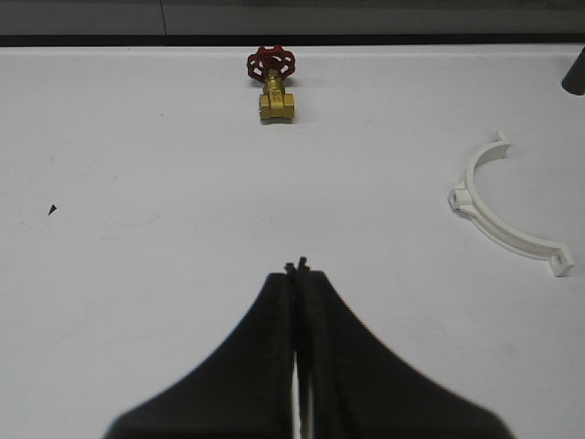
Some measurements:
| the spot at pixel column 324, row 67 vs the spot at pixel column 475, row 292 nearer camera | the spot at pixel column 475, row 292 |
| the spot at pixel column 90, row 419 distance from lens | 284 mm |
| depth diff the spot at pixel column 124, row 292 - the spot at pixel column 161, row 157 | -83 mm |
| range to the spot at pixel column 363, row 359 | 77 mm |
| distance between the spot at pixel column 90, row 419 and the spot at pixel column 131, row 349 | 47 mm |
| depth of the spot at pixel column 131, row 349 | 312 mm |
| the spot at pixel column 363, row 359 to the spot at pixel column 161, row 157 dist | 374 mm |
